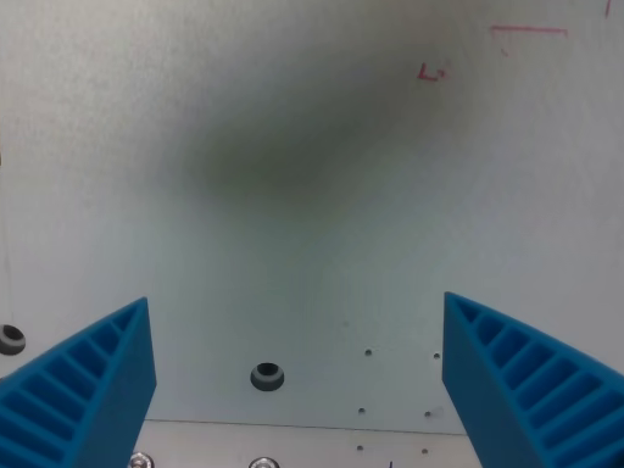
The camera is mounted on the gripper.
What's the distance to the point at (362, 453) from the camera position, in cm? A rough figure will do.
33
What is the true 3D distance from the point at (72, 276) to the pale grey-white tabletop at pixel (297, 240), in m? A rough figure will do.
0.09
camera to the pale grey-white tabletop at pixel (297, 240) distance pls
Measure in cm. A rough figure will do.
29
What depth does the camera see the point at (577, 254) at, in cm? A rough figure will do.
30
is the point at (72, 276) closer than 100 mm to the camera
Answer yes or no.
no
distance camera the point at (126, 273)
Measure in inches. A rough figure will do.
11
